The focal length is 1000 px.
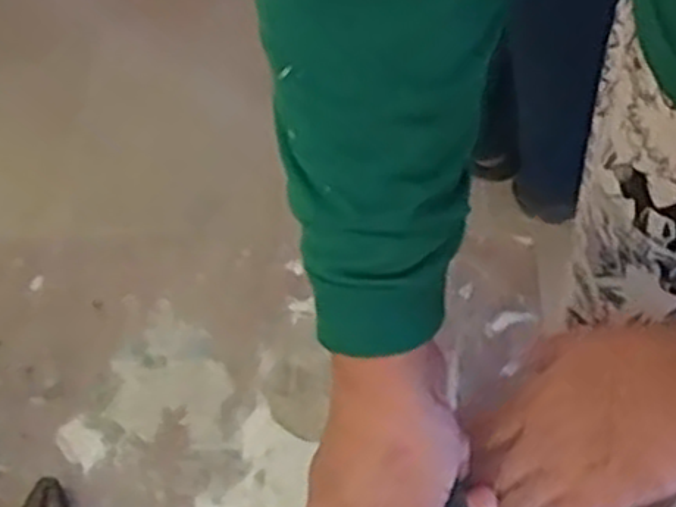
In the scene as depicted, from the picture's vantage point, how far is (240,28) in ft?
5.979

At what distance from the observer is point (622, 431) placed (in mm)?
491

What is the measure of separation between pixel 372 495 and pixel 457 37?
213 mm

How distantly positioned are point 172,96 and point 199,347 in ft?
3.965

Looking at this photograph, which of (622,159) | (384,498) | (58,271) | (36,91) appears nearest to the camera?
(384,498)

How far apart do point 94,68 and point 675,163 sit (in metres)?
1.402

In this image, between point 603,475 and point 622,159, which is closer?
point 603,475

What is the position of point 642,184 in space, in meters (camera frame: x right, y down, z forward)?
(0.171, -0.039, 0.552)

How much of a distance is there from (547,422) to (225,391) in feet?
0.661

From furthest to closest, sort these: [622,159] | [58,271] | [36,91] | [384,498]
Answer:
[36,91], [58,271], [622,159], [384,498]

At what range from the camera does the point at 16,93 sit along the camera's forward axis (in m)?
1.710

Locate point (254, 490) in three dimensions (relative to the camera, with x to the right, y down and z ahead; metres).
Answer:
(-0.048, 0.137, 0.575)

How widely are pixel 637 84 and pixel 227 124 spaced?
1289 millimetres

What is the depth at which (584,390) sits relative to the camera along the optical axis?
1.677ft

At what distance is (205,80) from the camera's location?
1791 millimetres

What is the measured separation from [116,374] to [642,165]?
13.28 inches

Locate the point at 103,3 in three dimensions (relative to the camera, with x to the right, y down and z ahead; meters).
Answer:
(-0.405, -0.432, 1.798)

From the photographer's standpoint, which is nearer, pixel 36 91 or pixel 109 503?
pixel 109 503

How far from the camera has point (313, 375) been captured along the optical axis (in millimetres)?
617

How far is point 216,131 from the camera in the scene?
5.755 ft

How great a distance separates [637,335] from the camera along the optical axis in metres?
0.505

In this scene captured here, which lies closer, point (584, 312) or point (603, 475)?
point (603, 475)

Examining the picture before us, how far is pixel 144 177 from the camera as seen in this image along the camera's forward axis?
1707mm
